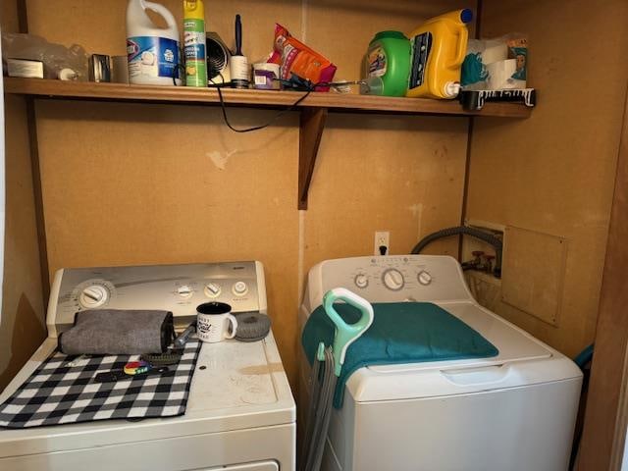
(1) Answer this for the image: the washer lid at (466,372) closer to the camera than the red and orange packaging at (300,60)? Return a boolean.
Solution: true
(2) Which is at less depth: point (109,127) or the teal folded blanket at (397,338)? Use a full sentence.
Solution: The nearer to the camera, of point (109,127) and the teal folded blanket at (397,338), is the teal folded blanket at (397,338).
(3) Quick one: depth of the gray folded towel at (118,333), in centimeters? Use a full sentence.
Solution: Seen from the camera, the gray folded towel at (118,333) lies at a depth of 172.0 cm.
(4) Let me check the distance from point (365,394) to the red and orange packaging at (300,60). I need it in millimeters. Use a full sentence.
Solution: The estimated distance from the red and orange packaging at (300,60) to point (365,394) is 1079 mm.
